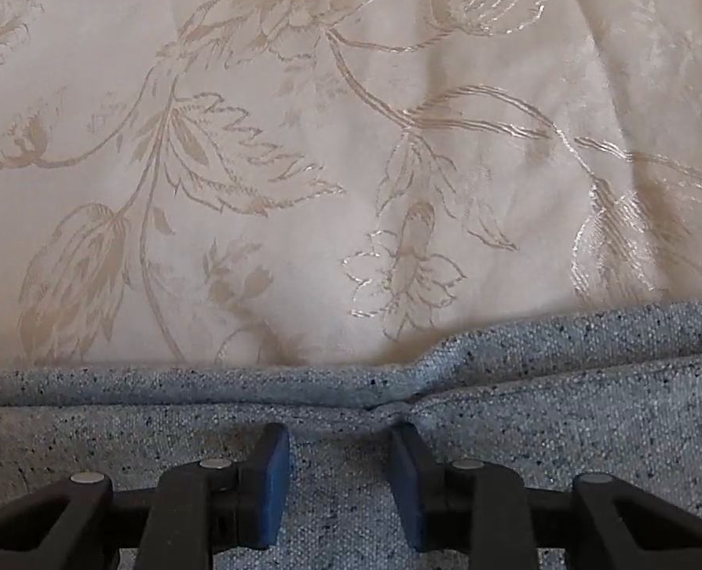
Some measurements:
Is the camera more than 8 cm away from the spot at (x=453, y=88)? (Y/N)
Y
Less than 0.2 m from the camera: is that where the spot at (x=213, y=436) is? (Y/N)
Y
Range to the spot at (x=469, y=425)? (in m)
0.126 m, roughly.
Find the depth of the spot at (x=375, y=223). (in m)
Close to 0.159 m.
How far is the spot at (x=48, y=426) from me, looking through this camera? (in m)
Roughly 0.153 m.
